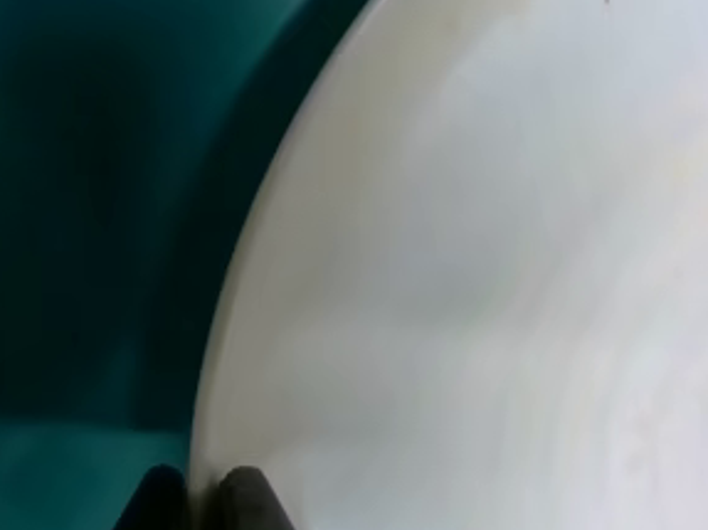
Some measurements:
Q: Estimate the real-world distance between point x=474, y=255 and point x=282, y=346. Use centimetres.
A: 2.6 centimetres.
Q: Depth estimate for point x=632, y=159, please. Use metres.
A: 0.104 metres.
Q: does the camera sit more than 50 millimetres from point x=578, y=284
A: Yes.
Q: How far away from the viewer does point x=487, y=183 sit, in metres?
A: 0.100 metres.
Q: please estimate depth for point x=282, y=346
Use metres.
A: 0.098 metres.
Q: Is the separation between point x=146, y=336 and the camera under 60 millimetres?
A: No.
